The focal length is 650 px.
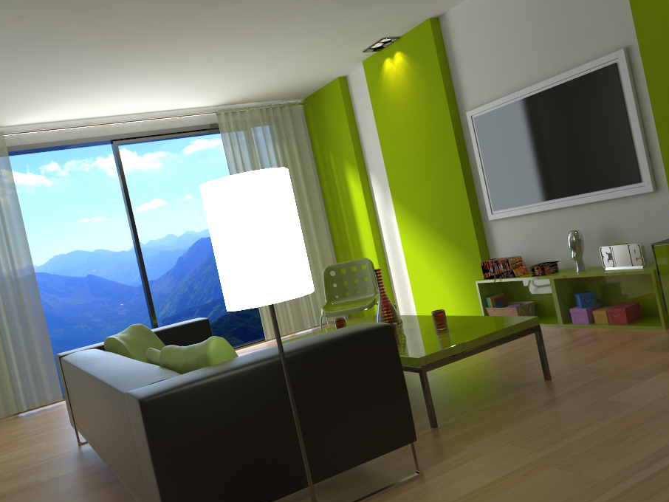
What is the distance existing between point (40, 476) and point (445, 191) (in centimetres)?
386

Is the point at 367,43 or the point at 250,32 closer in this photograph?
the point at 250,32

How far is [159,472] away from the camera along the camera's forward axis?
6.87 ft

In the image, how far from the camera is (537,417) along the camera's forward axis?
299 centimetres

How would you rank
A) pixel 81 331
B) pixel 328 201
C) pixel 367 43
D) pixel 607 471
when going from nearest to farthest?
pixel 607 471, pixel 367 43, pixel 328 201, pixel 81 331

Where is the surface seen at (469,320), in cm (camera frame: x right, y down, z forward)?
(79, 41, 384)

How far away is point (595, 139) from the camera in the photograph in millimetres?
4504

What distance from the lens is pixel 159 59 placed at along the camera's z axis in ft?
16.7

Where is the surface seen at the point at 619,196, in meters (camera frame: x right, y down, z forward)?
(1.92, -0.37, 4.44)

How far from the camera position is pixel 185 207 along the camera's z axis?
1300 cm

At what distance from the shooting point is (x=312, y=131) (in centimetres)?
766

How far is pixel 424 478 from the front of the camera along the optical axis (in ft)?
8.46

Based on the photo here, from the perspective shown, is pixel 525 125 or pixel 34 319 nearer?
pixel 525 125

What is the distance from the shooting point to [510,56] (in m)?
5.03

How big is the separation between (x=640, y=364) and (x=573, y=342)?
79 cm

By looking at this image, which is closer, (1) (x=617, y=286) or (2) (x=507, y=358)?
(2) (x=507, y=358)

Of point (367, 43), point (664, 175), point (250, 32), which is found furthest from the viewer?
point (367, 43)

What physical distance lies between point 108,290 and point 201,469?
11003 mm

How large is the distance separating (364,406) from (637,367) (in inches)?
68.5

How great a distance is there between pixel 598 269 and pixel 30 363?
16.3 ft

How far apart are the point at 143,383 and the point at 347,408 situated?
0.76 meters

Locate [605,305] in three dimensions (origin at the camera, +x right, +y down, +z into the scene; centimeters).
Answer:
(194, 39, 470)

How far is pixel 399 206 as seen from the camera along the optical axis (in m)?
6.48
